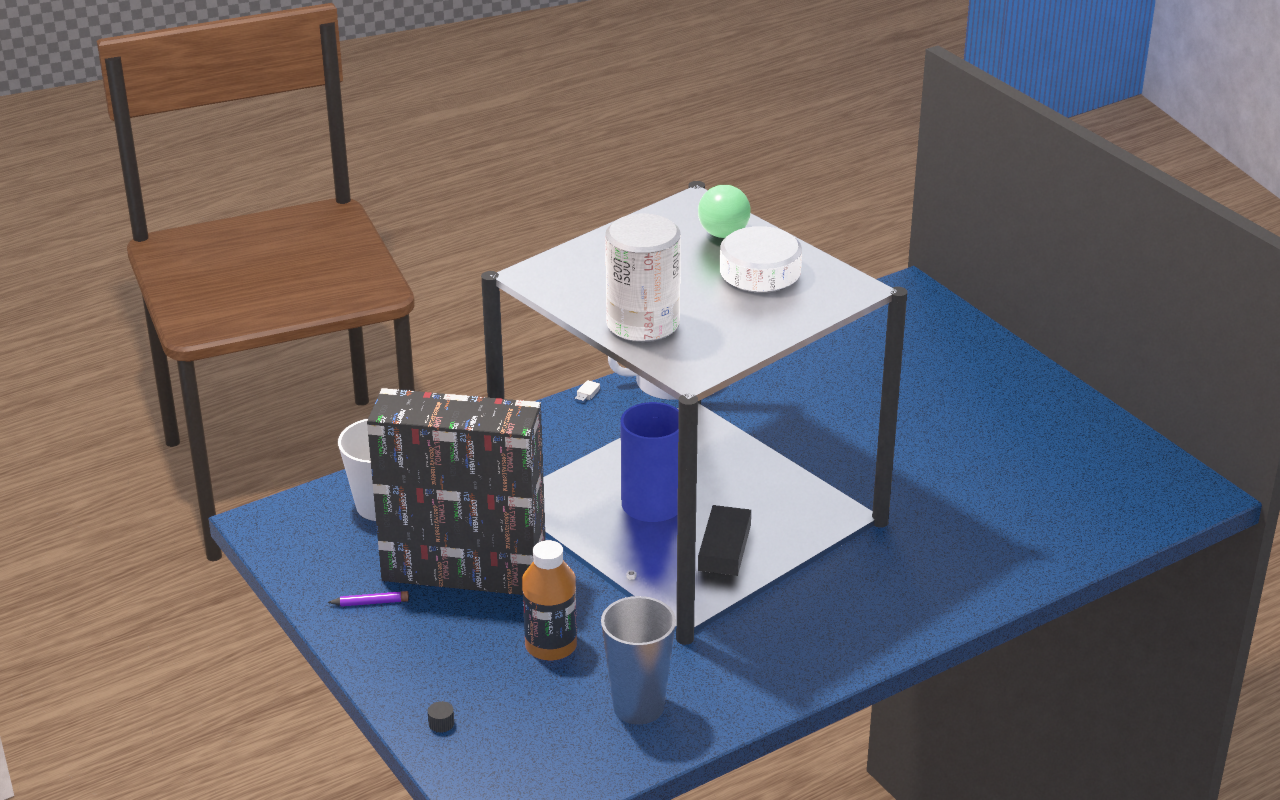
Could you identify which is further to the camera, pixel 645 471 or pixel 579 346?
pixel 579 346

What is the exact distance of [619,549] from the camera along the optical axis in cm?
229.9

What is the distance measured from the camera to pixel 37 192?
4.93 m

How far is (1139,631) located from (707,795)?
91.0cm

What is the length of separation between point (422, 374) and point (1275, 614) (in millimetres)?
1728

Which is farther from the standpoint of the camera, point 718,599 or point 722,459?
point 722,459

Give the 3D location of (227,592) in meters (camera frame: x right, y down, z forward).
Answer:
(-0.731, 0.341, 3.723)

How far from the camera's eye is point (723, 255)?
2.18m

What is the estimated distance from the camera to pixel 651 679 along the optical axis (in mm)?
2045

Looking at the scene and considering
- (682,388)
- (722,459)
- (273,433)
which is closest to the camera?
(682,388)

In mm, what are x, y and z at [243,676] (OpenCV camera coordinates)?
(-668, 466, 3541)

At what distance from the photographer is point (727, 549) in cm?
226.2

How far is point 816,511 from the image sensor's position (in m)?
2.35

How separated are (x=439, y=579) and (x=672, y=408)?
31.8cm

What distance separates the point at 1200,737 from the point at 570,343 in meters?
2.04

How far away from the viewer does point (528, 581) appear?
6.963 ft

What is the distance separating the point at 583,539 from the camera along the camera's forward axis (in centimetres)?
231.3
